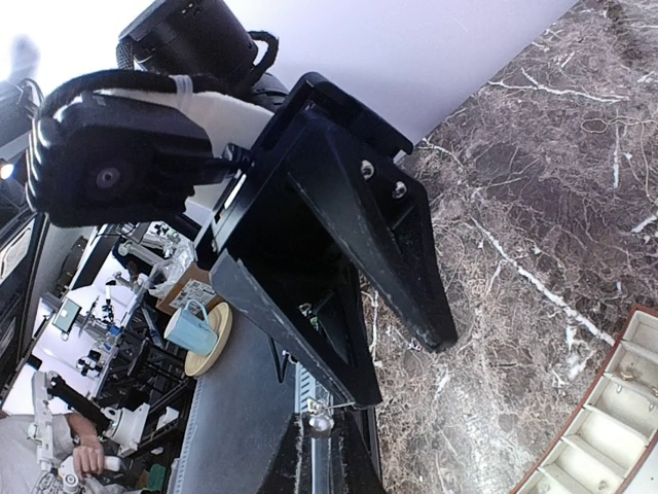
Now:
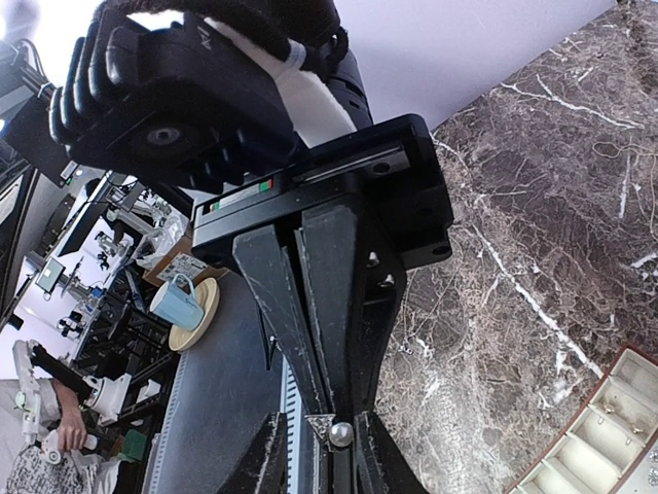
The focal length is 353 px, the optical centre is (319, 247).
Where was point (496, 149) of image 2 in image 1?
[488, 144]
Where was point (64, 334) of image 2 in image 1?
[83, 374]
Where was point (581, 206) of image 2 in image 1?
[575, 183]
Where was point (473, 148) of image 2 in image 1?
[466, 146]
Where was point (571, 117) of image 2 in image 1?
[557, 102]
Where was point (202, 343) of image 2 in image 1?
[217, 366]
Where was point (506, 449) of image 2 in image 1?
[524, 433]
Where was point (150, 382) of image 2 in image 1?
[168, 409]
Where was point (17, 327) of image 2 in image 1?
[36, 367]
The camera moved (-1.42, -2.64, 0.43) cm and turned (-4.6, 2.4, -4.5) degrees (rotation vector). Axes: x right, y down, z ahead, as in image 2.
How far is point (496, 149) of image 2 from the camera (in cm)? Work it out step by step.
Same point in image 1: (488, 144)
Lens distortion: too large to triangulate
Depth ≈ 42.9 cm
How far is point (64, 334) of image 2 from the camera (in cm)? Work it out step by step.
Same point in image 1: (83, 374)
Lens distortion: too large to triangulate
Depth ≈ 296.1 cm
